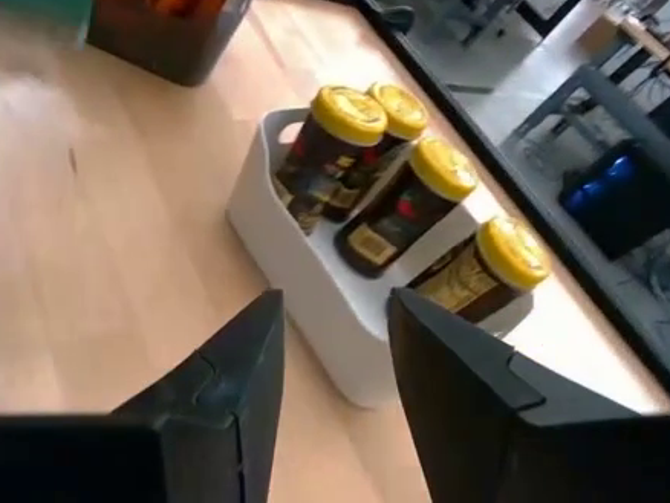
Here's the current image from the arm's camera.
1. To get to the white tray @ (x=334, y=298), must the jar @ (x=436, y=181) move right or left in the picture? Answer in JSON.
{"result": "left"}
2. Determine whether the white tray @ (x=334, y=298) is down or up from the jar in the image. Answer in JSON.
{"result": "down"}
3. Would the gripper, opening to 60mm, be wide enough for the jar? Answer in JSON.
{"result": true}
